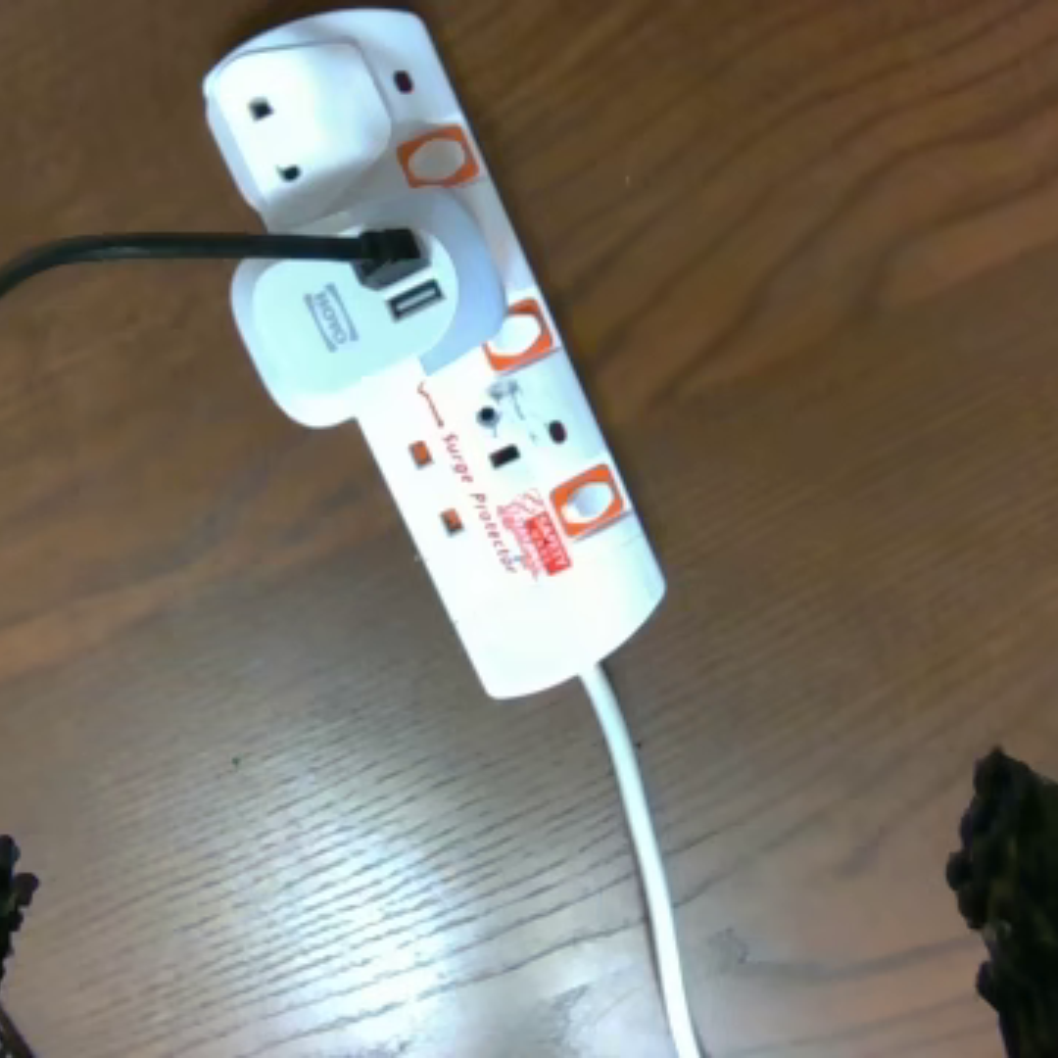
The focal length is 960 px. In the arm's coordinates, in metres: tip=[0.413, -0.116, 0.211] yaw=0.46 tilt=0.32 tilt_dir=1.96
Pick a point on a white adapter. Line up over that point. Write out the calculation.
White adapter: at (418, 354)
Where the gripper would land: (433, 568)
Offset right in the image: about -0.005 m
Offset up in the image: about 0.062 m
Image right, in the arm's axes = (cos(yaw), sin(yaw)) = (cos(0.46), sin(0.46)) = (0.896, 0.444)
Image up, in the arm's axes = (-sin(yaw), cos(yaw)) = (-0.444, 0.896)
Move = offset right * image right + offset up * image up = -0.005 * (0.896, 0.444) + 0.062 * (-0.444, 0.896) = (-0.032, 0.053) m
New position = tip + move = (0.413, -0.116) + (-0.032, 0.053) = (0.381, -0.063) m
Distance to move = sqrt((-0.032)^2 + 0.053^2) = 0.062 m
Lined up already (within 0.02 m)? 0.062 >= 0.02, so no
